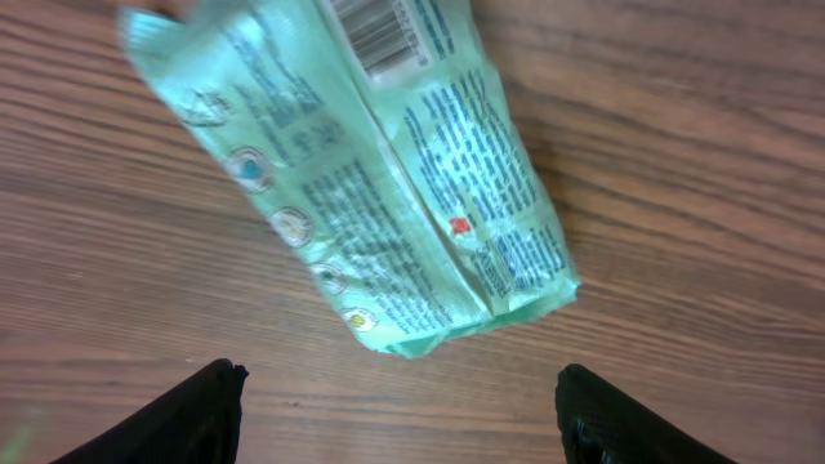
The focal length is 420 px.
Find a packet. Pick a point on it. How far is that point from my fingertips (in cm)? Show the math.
Where the fingertips would meet: at (408, 383), depth ≈ 9.5 cm
Packet: at (374, 181), depth ≈ 10.9 cm
Ahead = object depth − fingertip depth = 10.9 − 9.5 = 1.4 cm
Right of the fingertips ≈ -0.9 cm
Down from the fingertips ≈ -4.8 cm
Total distance = √(ahead² + right² + down²) = √(1.4² + (-0.9)² + (-4.8)²) = 5.1 cm
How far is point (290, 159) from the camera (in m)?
0.107
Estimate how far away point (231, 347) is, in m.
0.187
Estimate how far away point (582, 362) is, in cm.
18.3
